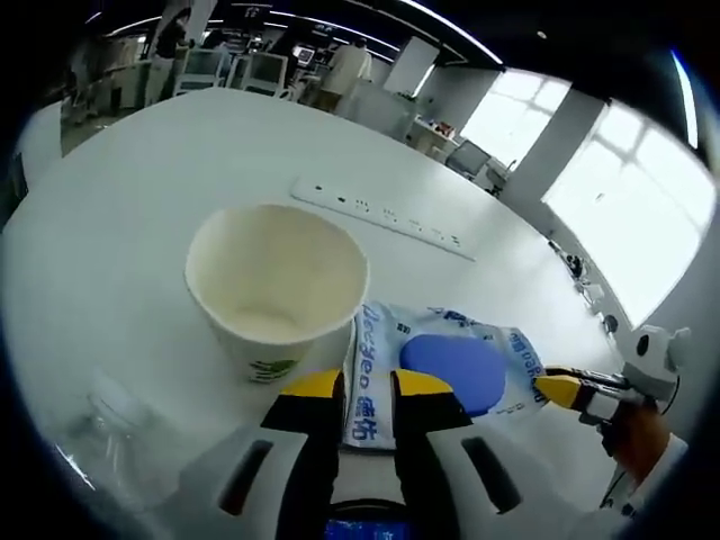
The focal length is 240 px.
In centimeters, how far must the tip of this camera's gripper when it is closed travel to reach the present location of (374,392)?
3.0

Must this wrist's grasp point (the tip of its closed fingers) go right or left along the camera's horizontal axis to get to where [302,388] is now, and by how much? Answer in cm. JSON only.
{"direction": "left", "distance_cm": 2.5}

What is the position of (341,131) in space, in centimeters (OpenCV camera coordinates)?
(-6.9, -35.9, 55.0)

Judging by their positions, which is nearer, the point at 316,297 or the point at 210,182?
the point at 316,297

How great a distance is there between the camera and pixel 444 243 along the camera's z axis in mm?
342

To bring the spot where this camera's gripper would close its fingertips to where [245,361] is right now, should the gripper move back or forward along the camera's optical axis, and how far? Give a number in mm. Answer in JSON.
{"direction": "back", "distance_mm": 43}

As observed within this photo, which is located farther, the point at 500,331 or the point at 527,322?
the point at 527,322

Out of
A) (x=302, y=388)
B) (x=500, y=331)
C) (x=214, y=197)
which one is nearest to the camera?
(x=302, y=388)

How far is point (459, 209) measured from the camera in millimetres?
506

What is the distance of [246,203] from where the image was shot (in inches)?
8.40

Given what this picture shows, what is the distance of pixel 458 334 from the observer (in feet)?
0.66

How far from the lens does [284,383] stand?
12.4 cm

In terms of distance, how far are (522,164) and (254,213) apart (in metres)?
3.29

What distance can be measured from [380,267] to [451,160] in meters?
2.90

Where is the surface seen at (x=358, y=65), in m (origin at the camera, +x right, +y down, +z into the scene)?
(-0.089, -1.958, 1.685)

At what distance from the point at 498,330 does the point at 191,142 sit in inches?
18.85

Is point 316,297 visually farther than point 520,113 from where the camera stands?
No

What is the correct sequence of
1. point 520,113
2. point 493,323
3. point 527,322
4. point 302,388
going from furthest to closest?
point 520,113
point 527,322
point 493,323
point 302,388

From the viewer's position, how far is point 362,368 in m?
0.13

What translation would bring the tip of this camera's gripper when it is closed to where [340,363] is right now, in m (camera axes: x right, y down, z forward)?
(-0.016, 0.014, 0.025)

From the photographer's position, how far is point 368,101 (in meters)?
1.17

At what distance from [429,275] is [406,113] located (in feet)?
4.33

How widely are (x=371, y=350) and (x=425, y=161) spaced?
73.6 centimetres

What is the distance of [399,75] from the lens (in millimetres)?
3997

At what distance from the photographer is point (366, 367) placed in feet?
0.45

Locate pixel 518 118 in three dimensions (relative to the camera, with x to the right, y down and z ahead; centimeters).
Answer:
(222.8, -220.1, 246.3)

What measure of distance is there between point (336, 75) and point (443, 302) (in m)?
2.46
